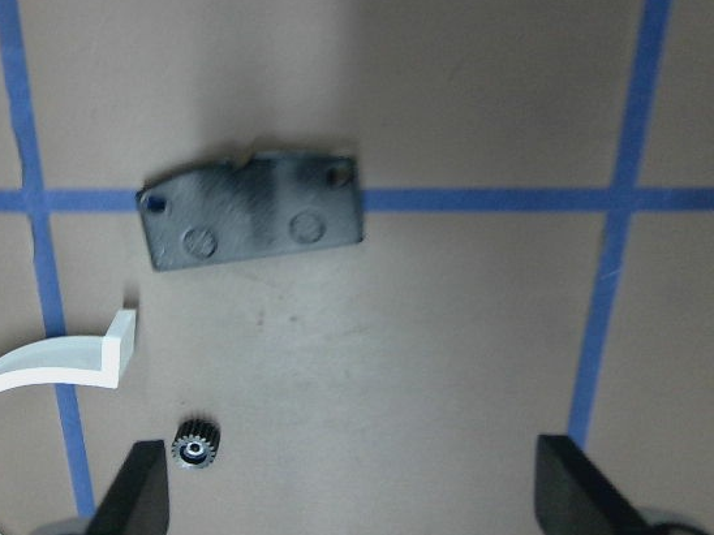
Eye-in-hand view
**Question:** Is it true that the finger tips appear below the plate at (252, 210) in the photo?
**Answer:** Yes.

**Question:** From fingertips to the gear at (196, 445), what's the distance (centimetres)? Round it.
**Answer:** 15 cm.

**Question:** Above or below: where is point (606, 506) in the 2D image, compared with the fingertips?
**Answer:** Below.

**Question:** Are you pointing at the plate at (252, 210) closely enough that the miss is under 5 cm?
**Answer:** No.

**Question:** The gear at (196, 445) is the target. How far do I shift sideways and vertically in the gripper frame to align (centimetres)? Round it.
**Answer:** 6 cm to the left / 6 cm down.

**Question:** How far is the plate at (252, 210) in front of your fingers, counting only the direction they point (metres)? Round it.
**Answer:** 0.09 m.

